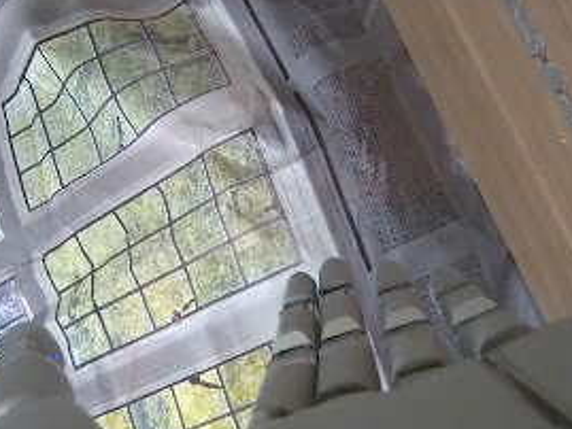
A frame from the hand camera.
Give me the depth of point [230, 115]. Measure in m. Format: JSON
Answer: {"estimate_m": 0.584}
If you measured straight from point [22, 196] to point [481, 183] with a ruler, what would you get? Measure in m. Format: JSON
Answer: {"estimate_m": 0.609}
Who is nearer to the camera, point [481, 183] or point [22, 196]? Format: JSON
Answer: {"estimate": "point [481, 183]"}
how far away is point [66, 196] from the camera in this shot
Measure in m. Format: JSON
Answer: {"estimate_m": 0.644}
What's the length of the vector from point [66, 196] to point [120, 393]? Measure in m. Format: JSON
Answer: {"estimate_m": 0.258}
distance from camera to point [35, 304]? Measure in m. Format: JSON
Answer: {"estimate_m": 0.653}
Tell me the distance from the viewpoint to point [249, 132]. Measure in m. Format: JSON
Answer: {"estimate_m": 0.578}
